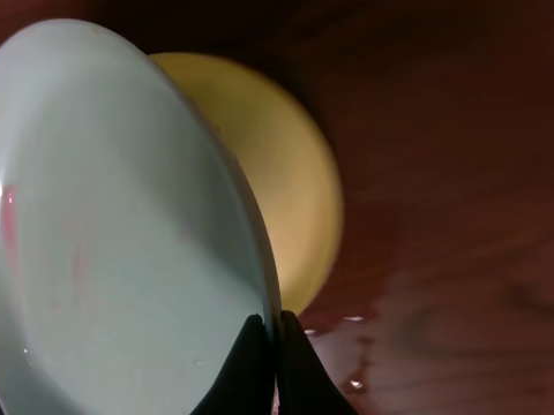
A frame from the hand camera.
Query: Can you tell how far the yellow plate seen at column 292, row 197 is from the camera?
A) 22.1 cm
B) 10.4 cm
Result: A
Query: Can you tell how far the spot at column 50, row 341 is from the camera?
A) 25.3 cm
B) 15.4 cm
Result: B
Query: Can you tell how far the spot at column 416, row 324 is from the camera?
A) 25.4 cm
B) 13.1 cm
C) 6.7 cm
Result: A
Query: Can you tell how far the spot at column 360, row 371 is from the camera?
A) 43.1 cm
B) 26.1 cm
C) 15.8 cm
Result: B
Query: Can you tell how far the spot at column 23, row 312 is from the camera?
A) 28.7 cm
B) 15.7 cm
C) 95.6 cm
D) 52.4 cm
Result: B
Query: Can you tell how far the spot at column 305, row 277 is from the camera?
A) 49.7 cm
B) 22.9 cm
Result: B
